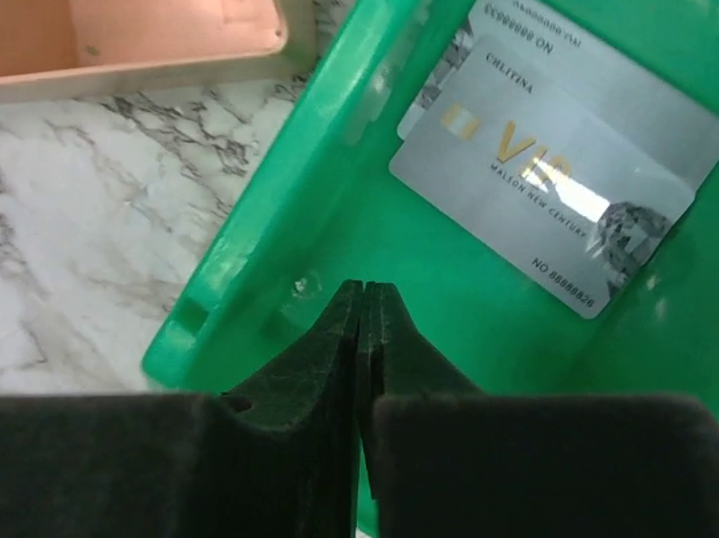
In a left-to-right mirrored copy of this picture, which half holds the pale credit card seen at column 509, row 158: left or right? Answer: left
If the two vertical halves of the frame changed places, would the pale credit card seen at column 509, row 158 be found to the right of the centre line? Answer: no
